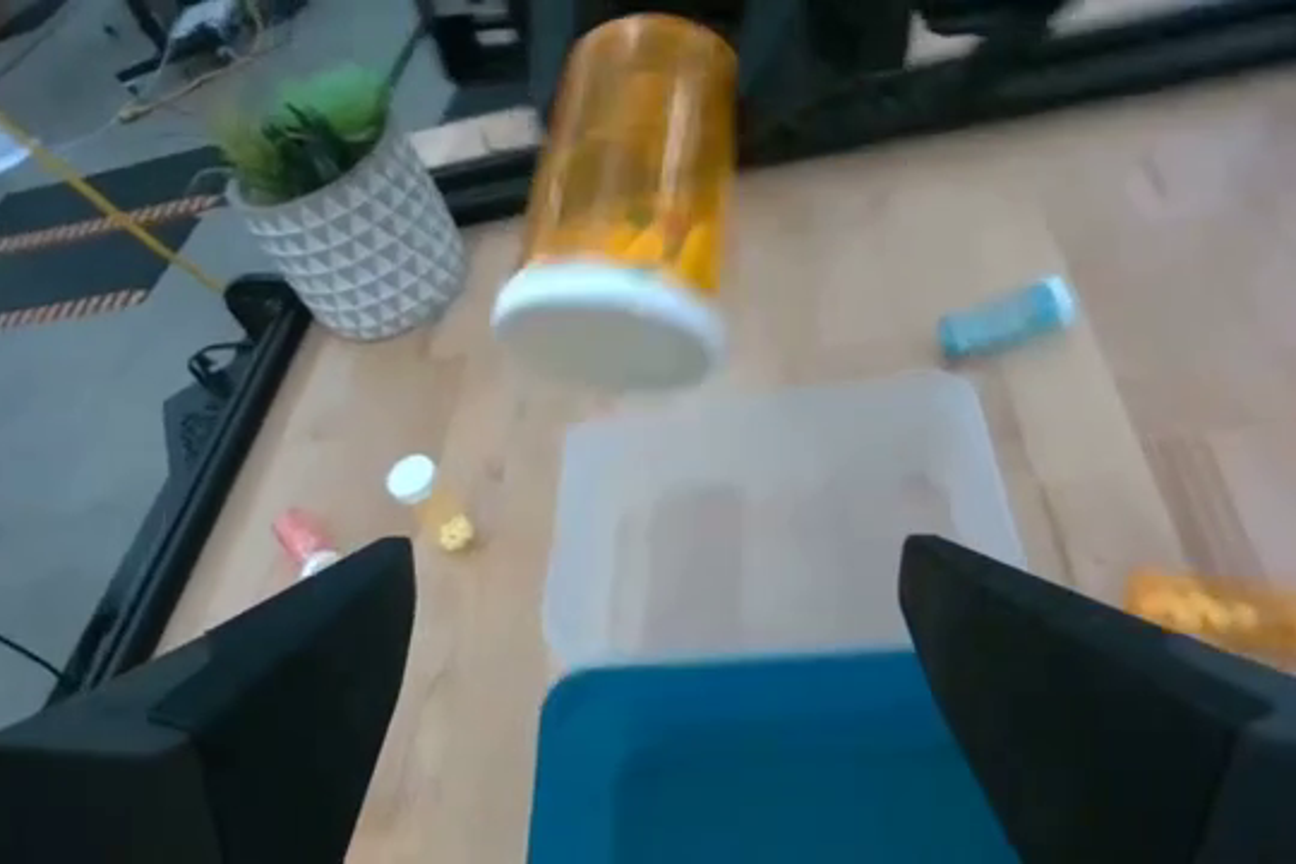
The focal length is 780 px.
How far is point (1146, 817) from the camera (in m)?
0.066
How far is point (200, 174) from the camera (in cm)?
311.0
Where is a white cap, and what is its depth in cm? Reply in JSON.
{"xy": [598, 322], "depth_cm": 14.0}
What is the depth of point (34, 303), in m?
2.819
